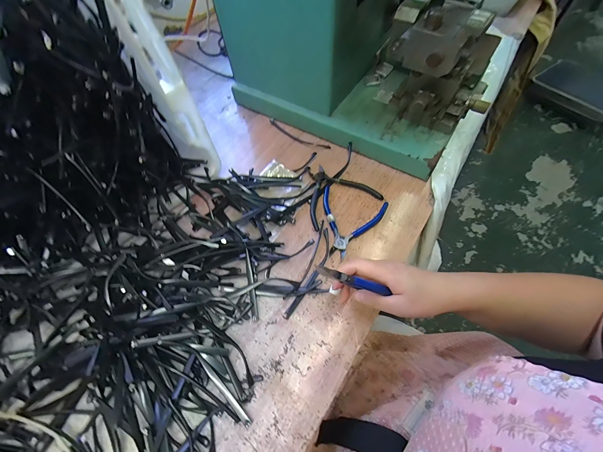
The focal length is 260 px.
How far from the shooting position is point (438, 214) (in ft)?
1.41

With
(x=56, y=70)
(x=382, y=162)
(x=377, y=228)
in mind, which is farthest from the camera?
(x=382, y=162)

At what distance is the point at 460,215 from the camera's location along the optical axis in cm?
125.9

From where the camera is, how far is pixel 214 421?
0.29m

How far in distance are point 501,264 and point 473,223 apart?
0.686 ft

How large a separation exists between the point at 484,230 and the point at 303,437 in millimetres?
1273

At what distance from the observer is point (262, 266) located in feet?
1.24

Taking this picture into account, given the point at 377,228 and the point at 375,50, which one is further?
the point at 375,50

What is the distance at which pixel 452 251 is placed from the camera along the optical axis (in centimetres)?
117.1

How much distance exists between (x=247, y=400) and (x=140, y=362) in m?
0.13

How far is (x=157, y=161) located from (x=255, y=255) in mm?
213

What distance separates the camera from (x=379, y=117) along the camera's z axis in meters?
0.47

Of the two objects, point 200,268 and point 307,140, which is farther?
point 307,140

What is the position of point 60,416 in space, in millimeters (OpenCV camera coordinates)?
(-274, 217, 302)

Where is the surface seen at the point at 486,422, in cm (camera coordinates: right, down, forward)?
(14.2, 15.1, 20.3)

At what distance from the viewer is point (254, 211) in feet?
1.37

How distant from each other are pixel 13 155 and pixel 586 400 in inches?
22.02

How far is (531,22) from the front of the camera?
29.94 inches

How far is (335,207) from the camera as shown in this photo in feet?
1.41

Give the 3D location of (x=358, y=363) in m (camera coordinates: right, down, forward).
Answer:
(0.096, 0.234, 0.448)

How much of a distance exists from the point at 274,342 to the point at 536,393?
0.25 metres

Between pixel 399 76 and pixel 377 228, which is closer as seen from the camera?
pixel 377 228

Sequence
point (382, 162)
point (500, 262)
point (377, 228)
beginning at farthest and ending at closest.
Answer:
point (500, 262), point (382, 162), point (377, 228)
